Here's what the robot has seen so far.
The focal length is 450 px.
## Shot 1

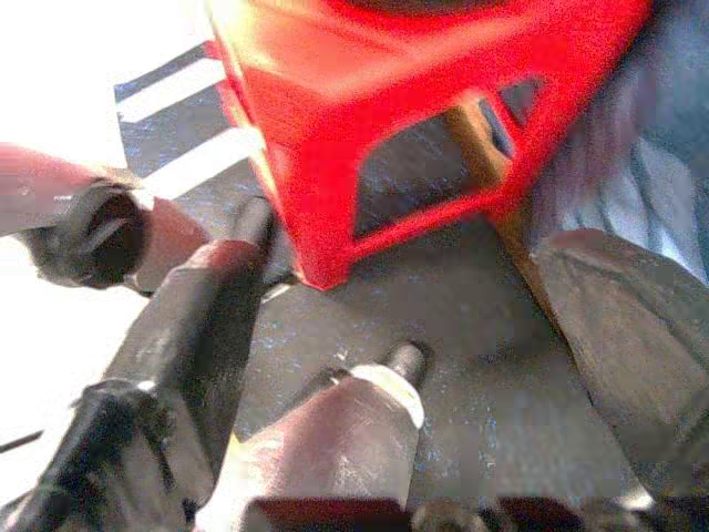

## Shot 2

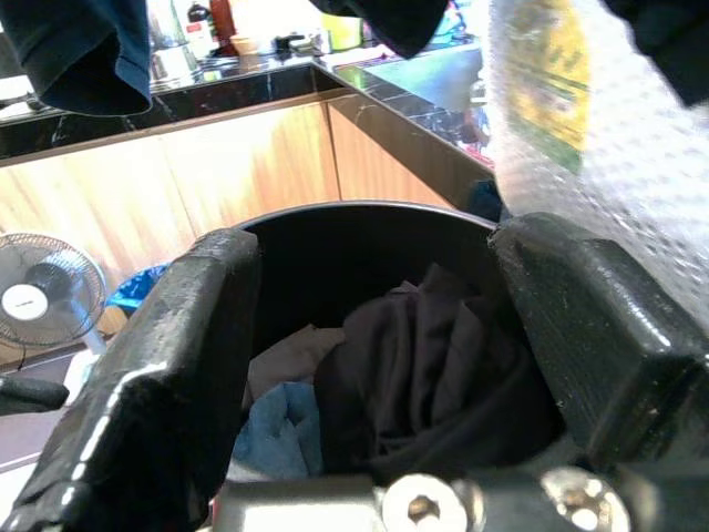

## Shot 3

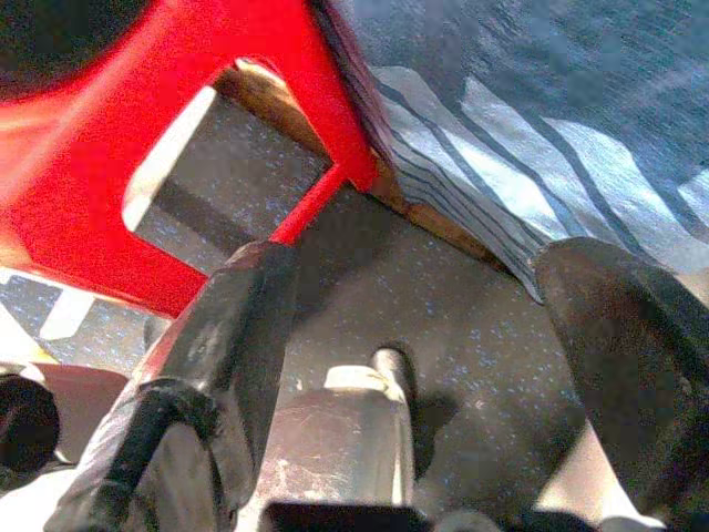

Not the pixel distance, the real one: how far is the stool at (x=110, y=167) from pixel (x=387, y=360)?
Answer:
The vector from the stool at (x=110, y=167) to pixel (x=387, y=360) has a length of 0.404 m.
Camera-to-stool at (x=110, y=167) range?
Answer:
As far as I can tell, the stool at (x=110, y=167) is 0.272 m from the camera.
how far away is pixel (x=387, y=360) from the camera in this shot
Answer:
From where the picture was taken, pixel (x=387, y=360) is about 0.573 m away.
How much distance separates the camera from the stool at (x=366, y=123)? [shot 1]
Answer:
The depth of the stool at (x=366, y=123) is 0.290 m.
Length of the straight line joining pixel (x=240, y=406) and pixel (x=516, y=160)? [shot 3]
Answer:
The real-world distance between pixel (x=240, y=406) and pixel (x=516, y=160) is approximately 0.248 m.
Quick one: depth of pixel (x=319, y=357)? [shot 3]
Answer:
As far as I can tell, pixel (x=319, y=357) is 0.599 m from the camera.
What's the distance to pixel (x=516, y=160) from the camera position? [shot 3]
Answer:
Pixel (x=516, y=160) has a depth from the camera of 0.268 m.
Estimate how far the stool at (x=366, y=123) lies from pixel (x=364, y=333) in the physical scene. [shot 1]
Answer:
Between pixel (x=364, y=333) and the stool at (x=366, y=123), the distance is 0.433 m.
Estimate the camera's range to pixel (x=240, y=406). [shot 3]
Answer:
The camera is separated from pixel (x=240, y=406) by 0.062 m.
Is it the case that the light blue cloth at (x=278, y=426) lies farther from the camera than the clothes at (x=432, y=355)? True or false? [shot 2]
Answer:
True
